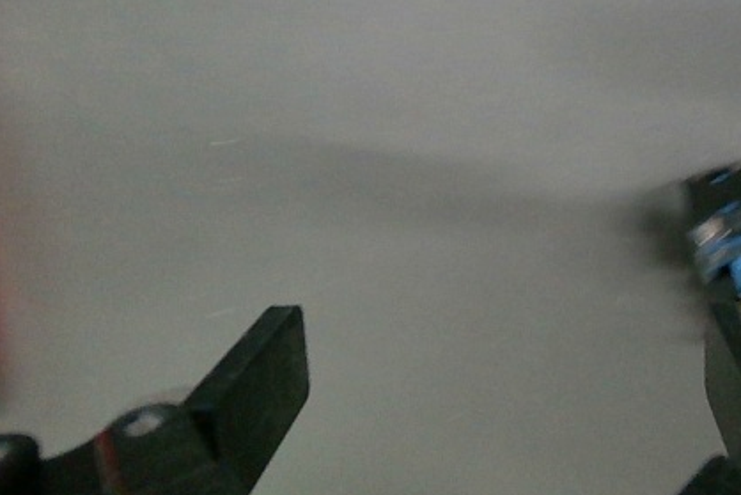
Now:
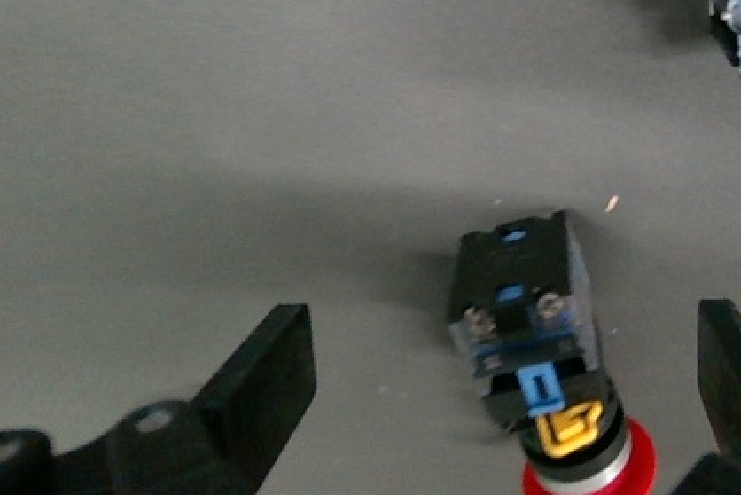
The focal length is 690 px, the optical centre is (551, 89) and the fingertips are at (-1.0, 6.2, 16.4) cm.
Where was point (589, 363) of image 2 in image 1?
out of view
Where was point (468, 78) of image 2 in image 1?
[682, 75]
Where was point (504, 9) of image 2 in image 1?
[706, 27]
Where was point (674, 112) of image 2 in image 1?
out of view
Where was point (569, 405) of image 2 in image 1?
out of view
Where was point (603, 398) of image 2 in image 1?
out of view
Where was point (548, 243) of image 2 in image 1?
out of view
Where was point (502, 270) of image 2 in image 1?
[720, 195]
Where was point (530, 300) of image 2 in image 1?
out of view
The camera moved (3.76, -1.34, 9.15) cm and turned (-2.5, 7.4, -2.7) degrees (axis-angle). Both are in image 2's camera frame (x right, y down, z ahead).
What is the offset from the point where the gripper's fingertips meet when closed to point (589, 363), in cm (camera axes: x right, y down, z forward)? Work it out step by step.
In image 1: out of view, so can't triangulate
Depth ~ 16.2 cm
Right of the camera = (x - centre x) * depth / focal length = (589 - 551) * 16.2 / 690 = 0.9 cm
Down from the camera = (y - centre y) * depth / focal length = (363 - 89) * 16.2 / 690 = 6.4 cm
Offset = (right, down, depth) - fingertips = (0.9, 6.4, 16.2) - (-1.0, 6.2, 16.4) = (1.9, 0.2, -0.2) cm
If I closed now, would that point be between the fingertips? yes
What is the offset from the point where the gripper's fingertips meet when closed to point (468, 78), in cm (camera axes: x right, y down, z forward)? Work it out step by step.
In image 1: (682, 75)
Lens distortion: small
With the camera's turn undone = (682, 75) rotated by (2.5, -7.4, 2.7) degrees = (593, 49)
Parallax in x = 593 - 468 = 125 px
Pixels from centre = 593 - 551 = 42 px
Depth = (focal length * move right - pixels from centre * move ahead) / parallax = (690 * 3.76 - 42 * 9.15) / 125 = (2594.4 - 384.3) / 125 = 2210.1 / 125 = 17.7 cm
Right of the camera = (x - centre x) * depth / focal length = (468 - 551) * 17.7 / 690 = -2.1 cm
Down from the camera = (y - centre y) * depth / focal length = (78 - 89) * 17.7 / 690 = -0.3 cm
Offset = (right, down, depth) - fingertips = (-2.1, -0.3, 17.7) - (-1.0, 6.2, 16.4) = (-1.1, -6.5, 1.3) cm
If I closed now, would that point be between the fingertips? no
